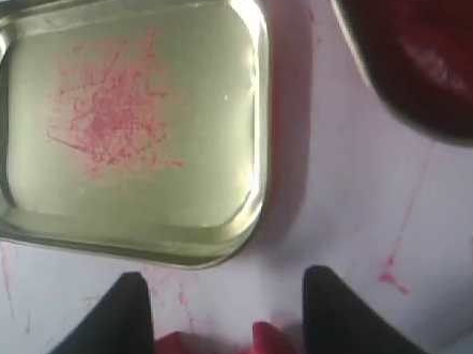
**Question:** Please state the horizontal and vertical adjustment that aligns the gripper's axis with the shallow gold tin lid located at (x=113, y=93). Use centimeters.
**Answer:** 3.3cm to the left; 3.7cm up

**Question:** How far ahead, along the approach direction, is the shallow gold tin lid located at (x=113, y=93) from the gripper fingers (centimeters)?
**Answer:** 8.2cm

